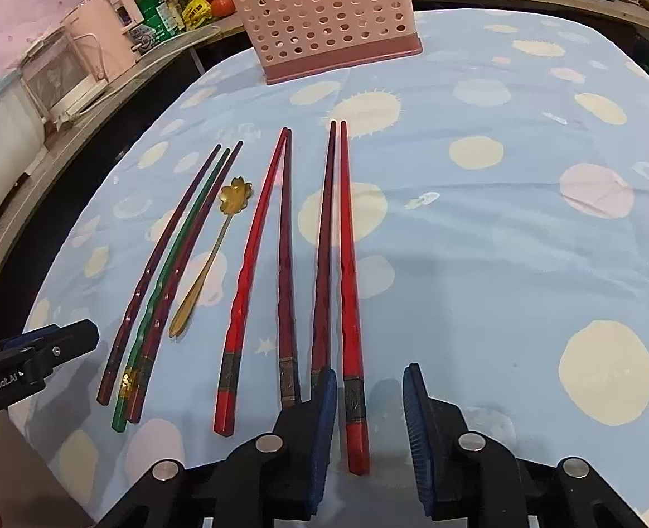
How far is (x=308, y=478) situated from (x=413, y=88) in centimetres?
28.9

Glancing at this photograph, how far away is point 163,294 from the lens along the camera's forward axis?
207 millimetres

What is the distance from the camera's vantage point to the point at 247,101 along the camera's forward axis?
358mm

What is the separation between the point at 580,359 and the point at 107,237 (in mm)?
370

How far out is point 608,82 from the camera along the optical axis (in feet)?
0.695

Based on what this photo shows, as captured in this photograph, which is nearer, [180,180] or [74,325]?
[74,325]

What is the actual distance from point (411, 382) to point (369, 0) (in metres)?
0.353

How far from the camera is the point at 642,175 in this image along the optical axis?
14.4cm

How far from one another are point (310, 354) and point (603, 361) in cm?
12.8

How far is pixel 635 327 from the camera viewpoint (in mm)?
103

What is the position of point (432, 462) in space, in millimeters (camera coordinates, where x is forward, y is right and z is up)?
(66, 23, -45)

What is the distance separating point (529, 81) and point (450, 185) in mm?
161

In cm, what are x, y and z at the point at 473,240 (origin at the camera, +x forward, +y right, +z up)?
(15.8, 7.2, 1.2)

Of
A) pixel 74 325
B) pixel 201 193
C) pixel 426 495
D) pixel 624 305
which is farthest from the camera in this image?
pixel 201 193

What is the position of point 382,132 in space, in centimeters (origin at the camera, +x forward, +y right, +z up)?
(23.5, 3.9, 9.5)

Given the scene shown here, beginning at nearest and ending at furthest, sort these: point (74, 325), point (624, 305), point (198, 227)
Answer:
point (624, 305)
point (74, 325)
point (198, 227)

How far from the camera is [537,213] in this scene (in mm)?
154

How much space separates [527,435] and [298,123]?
277mm

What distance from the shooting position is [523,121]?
0.199 metres

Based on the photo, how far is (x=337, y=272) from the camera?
6.84 inches

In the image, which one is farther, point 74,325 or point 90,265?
point 90,265

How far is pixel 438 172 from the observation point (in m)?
0.193

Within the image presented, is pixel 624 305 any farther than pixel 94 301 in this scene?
No
